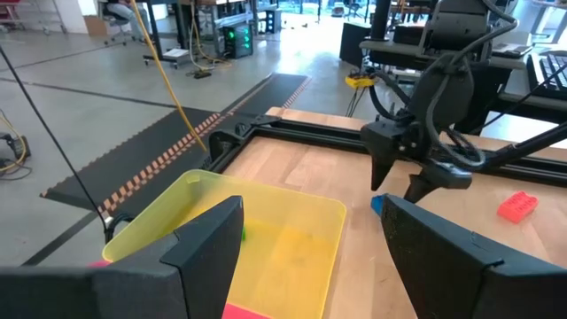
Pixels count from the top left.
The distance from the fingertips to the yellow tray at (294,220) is 13 in.
